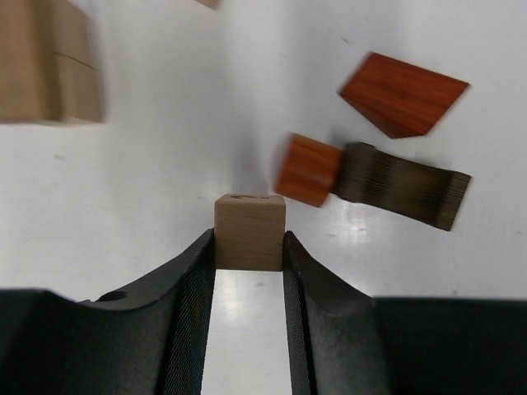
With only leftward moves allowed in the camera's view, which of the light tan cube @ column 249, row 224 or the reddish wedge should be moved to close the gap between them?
the reddish wedge
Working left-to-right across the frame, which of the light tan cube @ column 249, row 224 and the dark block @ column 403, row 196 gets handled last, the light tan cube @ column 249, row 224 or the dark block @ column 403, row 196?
the dark block
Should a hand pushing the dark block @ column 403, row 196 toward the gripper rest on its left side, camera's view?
no
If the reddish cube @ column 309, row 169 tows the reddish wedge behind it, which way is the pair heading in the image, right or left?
left
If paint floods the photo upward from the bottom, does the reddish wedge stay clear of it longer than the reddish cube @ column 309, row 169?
yes
